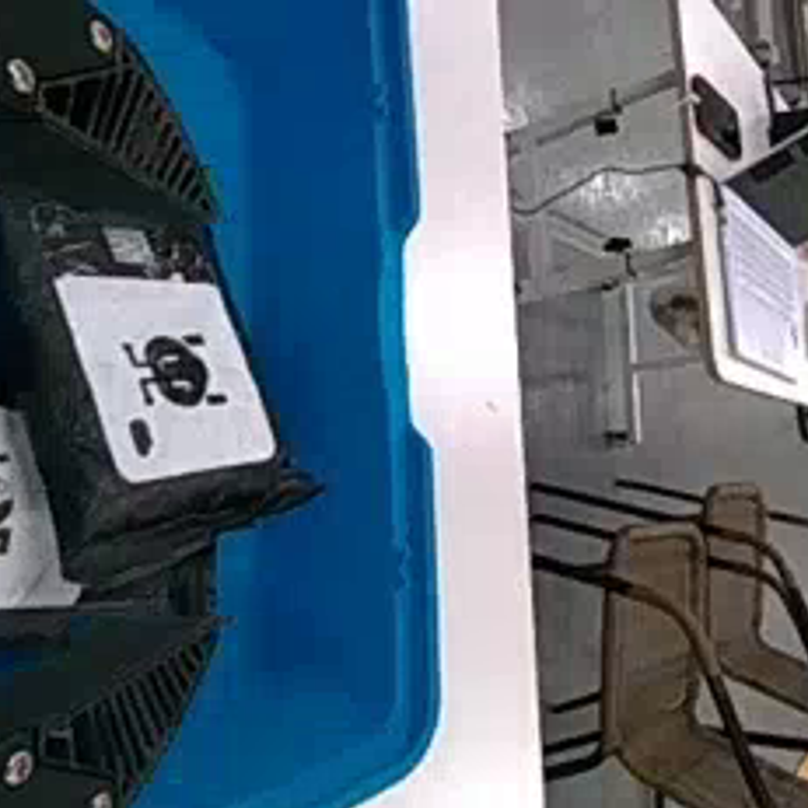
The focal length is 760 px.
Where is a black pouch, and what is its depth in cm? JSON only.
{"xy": [162, 463], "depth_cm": 21.9}
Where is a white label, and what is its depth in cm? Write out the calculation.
Position in the image: (159, 348)
Edge pixels: (138, 281), (201, 471)
Size in pixels = √((201 - 138)² + (471 - 281)²) = 200 px
Actual size ≈ 6.5 cm
Distance from the camera = focal length × actual size / size in pixels = 760 × 6.5 / 200 = 24.7 cm
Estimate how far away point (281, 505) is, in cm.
26.7
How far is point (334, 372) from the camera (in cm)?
29.7
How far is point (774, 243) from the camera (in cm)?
122.6
